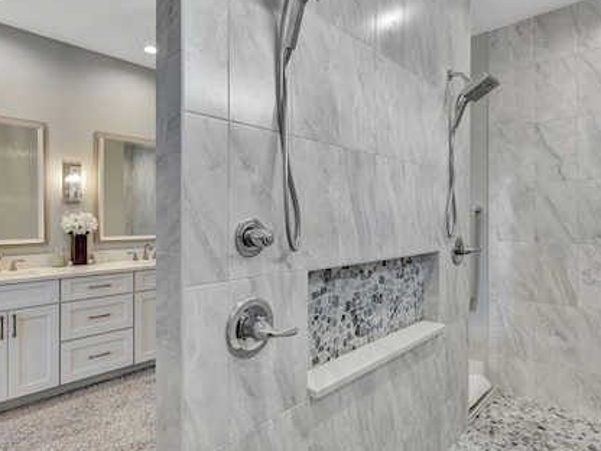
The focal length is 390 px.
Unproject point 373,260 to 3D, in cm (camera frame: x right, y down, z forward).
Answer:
(30, 14, 161)

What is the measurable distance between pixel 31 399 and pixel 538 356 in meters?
3.63

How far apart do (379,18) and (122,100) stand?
9.65ft

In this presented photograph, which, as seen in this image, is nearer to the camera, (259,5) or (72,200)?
(259,5)

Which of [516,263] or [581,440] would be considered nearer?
[581,440]

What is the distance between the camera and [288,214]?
1.21m

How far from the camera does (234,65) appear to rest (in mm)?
1077

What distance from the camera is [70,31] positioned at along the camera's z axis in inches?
123

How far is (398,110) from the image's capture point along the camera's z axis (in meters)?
1.76

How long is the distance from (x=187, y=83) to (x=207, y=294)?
535 mm

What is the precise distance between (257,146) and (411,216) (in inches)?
38.7

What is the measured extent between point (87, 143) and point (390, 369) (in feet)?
10.5

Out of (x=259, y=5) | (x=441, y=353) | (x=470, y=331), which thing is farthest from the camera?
(x=470, y=331)

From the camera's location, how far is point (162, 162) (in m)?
1.01

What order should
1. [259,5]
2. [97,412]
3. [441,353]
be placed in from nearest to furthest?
[259,5], [441,353], [97,412]

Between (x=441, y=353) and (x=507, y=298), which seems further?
(x=507, y=298)

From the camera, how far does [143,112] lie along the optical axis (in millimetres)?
3902

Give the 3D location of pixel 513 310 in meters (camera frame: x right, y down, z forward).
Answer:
(1.59, 0.63, 2.98)

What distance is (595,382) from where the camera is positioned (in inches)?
104

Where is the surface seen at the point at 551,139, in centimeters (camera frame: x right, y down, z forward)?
(177, -61, 279)

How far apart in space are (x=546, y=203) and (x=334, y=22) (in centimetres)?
222

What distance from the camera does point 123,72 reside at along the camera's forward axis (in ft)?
12.2

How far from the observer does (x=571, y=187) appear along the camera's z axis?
2.71m
